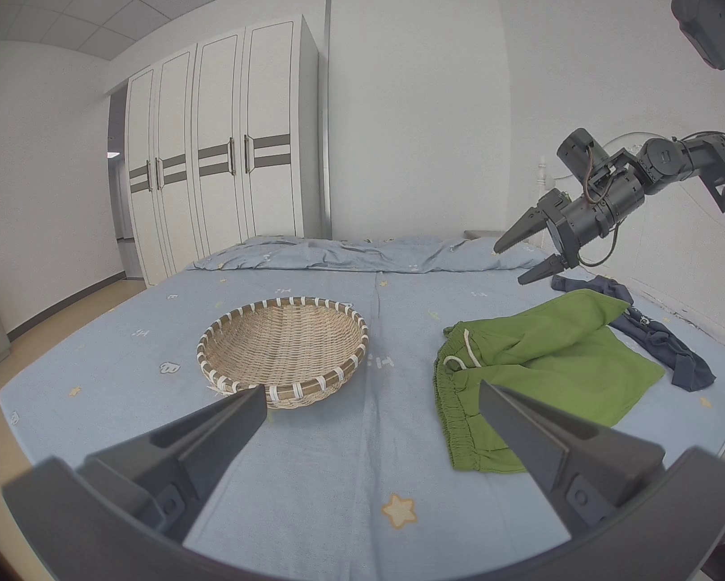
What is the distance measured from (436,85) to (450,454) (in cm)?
221.2

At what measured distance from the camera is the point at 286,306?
0.492 metres

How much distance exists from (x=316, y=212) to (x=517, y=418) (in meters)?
1.776

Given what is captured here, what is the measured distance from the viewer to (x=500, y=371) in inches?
12.19

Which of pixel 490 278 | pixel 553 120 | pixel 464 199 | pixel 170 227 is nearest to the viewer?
pixel 490 278

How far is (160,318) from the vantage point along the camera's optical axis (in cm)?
54.4

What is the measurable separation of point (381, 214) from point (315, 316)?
1.523 metres

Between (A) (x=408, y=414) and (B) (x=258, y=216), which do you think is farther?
(B) (x=258, y=216)

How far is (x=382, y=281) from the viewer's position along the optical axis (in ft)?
2.570

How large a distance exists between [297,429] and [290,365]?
14.3 cm

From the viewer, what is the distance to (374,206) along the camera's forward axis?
1810 millimetres

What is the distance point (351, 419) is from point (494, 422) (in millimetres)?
261

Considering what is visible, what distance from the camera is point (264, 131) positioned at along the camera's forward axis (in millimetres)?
1161

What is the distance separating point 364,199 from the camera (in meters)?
1.794

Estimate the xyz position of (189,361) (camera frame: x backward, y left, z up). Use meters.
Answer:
(-0.396, 0.345, -0.146)

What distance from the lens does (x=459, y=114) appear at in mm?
1471

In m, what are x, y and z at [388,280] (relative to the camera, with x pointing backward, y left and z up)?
(-0.793, -0.088, 0.035)

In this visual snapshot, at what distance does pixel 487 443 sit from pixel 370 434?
0.480 feet

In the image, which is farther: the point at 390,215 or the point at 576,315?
the point at 390,215

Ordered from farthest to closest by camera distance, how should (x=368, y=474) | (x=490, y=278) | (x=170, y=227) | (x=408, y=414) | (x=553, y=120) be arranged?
(x=170, y=227) > (x=553, y=120) > (x=490, y=278) > (x=408, y=414) > (x=368, y=474)

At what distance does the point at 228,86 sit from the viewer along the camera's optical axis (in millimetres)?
1033

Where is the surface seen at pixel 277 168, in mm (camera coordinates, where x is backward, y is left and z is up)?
(-1251, 520, 724)

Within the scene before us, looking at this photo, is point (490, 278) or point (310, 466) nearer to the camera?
point (310, 466)
